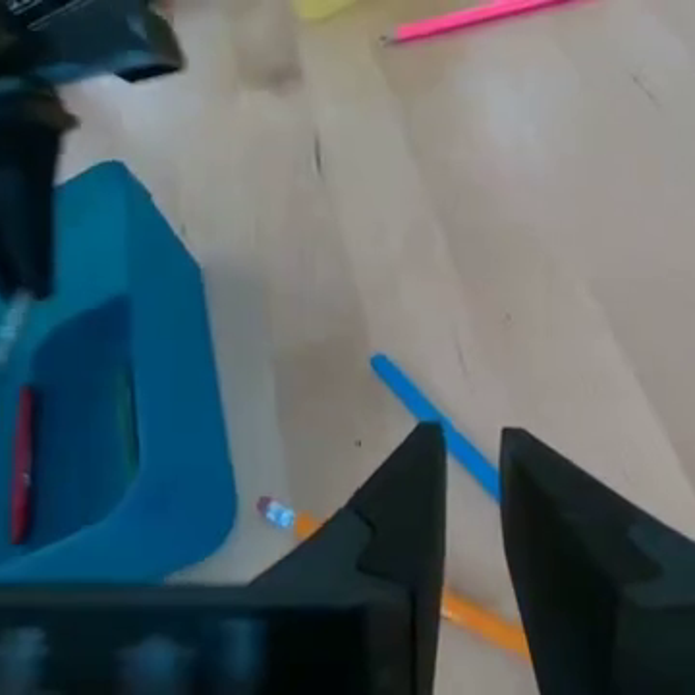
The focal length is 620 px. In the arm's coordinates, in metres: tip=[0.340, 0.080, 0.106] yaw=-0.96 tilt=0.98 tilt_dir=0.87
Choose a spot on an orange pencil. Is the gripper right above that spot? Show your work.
Orange pencil: at (468, 616)
Where the gripper would land: (584, 585)
Gap right in the image ≈ -0.039 m
Gap up in the image ≈ -0.009 m
Image right, in the arm's axes = (cos(yaw), sin(yaw)) = (cos(-0.96), sin(-0.96)) = (0.574, -0.819)
Image up, in the arm's axes = (-sin(yaw), cos(yaw)) = (0.819, 0.574)
Move = gap right × image right + gap up × image up = -0.039 × (0.574, -0.819) + (-0.009) × (0.819, 0.574) = (-0.030, 0.027) m
New position = tip + move = (0.340, 0.080) + (-0.030, 0.027) = (0.310, 0.107) m
Length of the move = √((-0.030)² + 0.027²) = 0.040 m
Lined up (within 0.02 m)? 0.040 ≥ 0.02, so no
